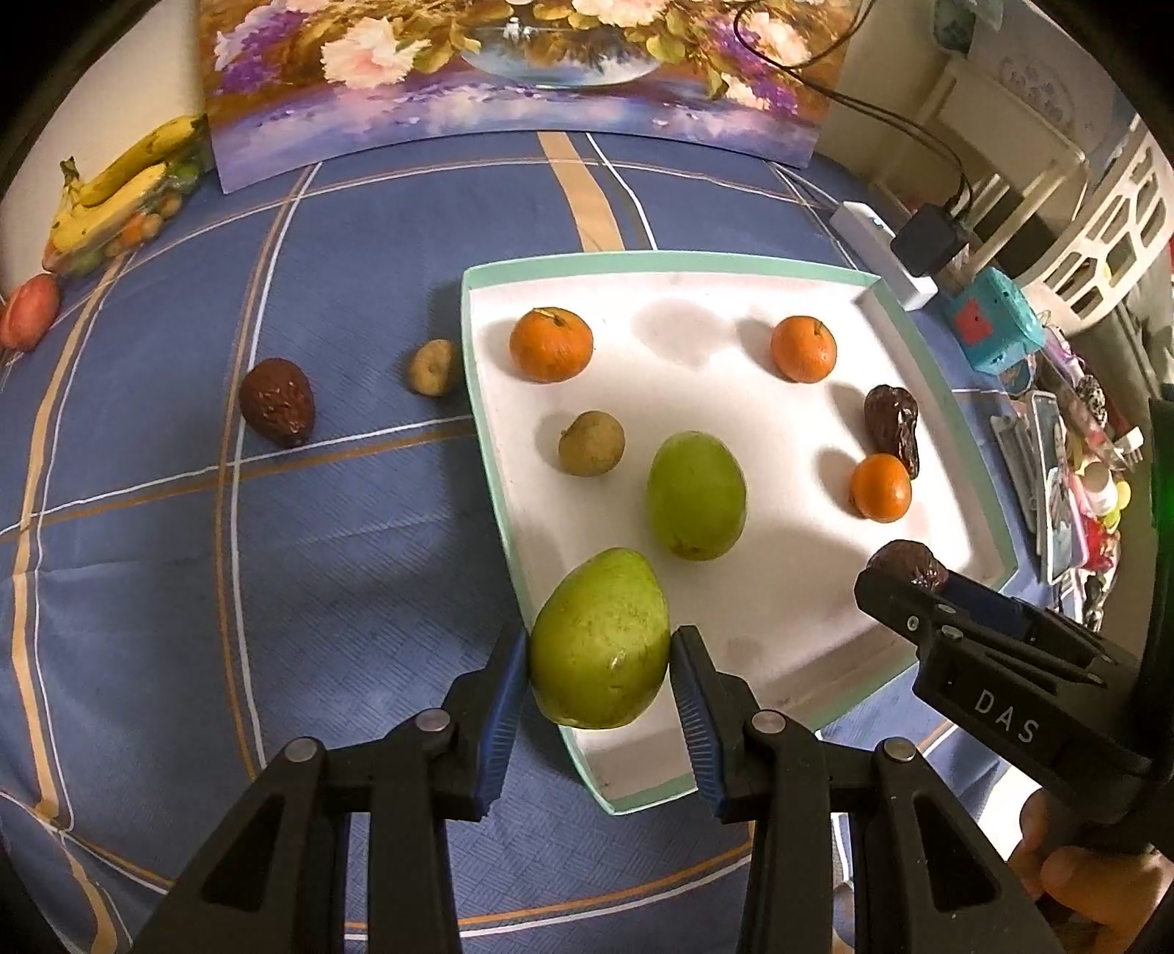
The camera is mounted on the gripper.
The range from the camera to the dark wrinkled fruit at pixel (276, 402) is 15.1 cm.
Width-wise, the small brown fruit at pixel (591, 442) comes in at 2.6 cm.
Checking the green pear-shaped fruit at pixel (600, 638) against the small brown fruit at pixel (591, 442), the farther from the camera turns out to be the small brown fruit.
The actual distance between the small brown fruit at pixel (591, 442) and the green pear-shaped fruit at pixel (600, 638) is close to 8.4 cm.
